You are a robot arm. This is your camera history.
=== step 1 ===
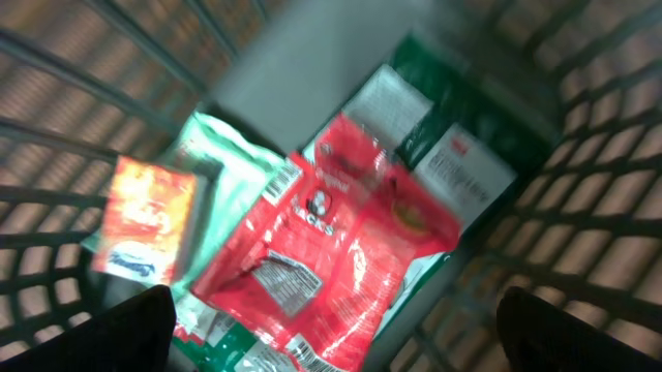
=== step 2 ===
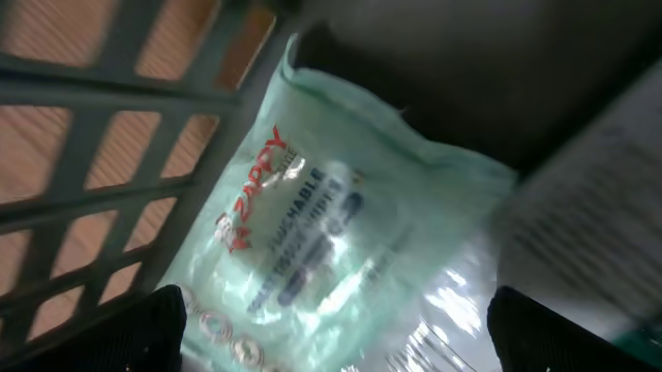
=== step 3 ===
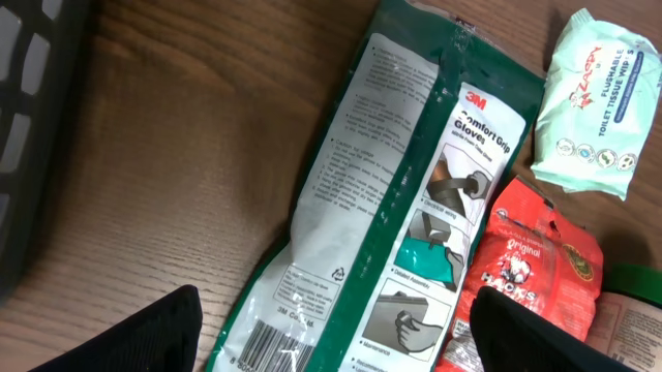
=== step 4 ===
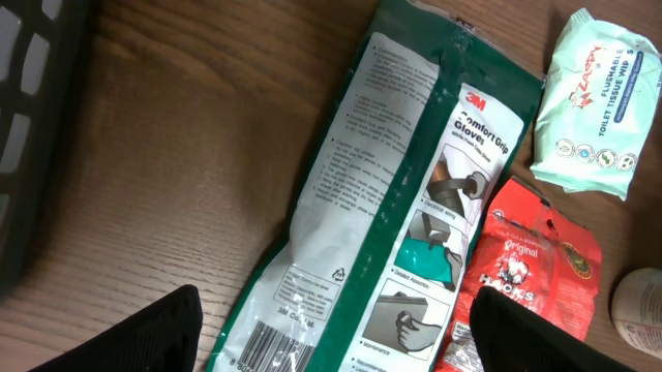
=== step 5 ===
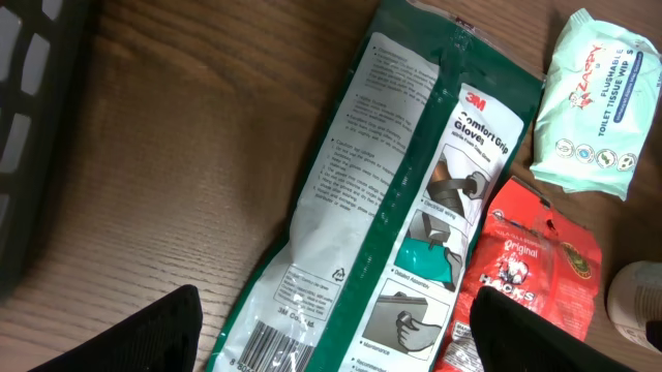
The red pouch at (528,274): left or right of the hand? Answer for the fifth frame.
right
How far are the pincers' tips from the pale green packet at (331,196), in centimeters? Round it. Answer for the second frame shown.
3
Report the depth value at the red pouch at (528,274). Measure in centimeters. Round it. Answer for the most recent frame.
22
